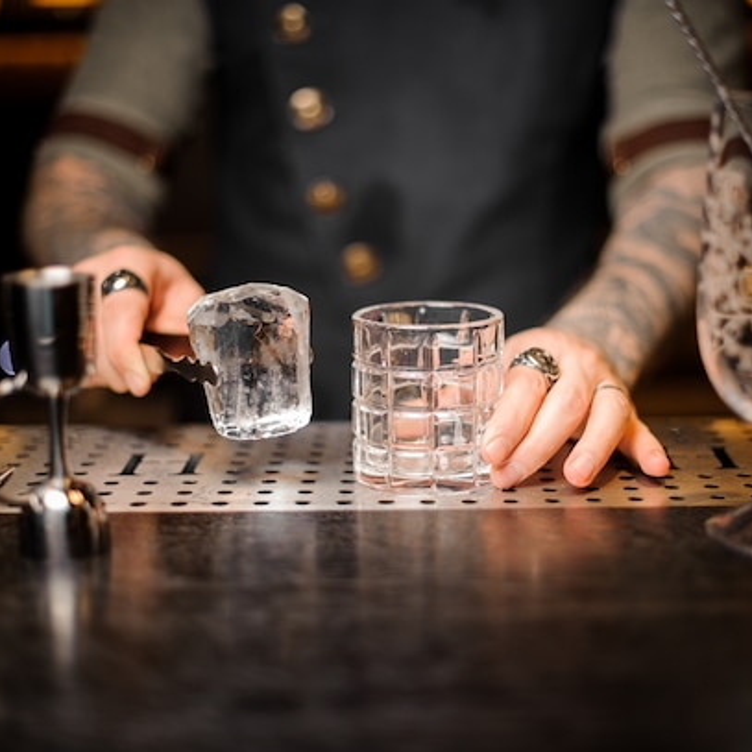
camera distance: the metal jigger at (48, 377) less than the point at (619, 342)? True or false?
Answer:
true
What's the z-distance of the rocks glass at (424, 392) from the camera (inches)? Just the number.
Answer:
42.2
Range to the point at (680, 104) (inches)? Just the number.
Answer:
59.9
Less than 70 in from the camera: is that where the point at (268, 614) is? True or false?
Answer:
true
